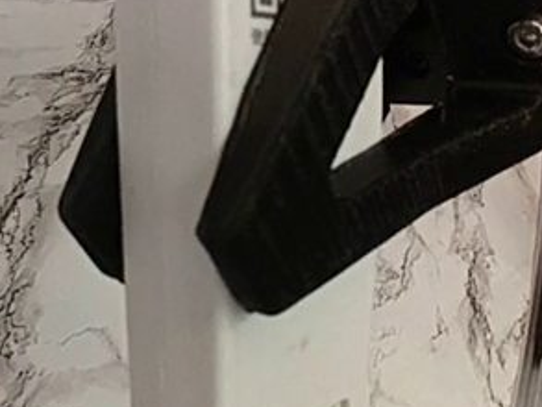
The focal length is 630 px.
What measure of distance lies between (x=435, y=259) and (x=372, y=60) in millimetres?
362

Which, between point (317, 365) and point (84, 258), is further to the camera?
point (84, 258)

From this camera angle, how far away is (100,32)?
1.407 ft

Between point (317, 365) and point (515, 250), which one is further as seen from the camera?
point (515, 250)

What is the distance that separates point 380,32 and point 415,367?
0.31 m

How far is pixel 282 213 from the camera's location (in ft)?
0.21

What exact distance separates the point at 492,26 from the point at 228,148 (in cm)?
5.4

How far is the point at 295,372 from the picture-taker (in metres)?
0.08

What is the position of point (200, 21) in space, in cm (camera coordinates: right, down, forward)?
(-0.7, -2.0, 6.5)

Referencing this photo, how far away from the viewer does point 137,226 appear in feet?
0.25

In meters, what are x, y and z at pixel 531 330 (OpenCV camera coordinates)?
(0.186, 0.087, 0.412)

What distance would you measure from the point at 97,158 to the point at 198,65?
2.1cm

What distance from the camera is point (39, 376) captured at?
265mm

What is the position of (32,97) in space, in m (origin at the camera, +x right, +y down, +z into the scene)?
(-0.148, -0.067, 0.367)

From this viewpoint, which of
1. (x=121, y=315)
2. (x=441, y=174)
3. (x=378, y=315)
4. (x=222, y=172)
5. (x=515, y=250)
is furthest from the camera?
(x=515, y=250)

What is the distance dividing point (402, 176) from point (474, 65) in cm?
3.2

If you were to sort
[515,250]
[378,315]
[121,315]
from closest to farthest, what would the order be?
[121,315] < [378,315] < [515,250]

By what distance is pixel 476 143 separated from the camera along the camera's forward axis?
8.9 centimetres

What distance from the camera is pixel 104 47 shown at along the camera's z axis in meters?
0.42

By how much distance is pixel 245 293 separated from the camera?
6.7 cm

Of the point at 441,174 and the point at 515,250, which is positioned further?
the point at 515,250

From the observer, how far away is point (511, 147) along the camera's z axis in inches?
3.74
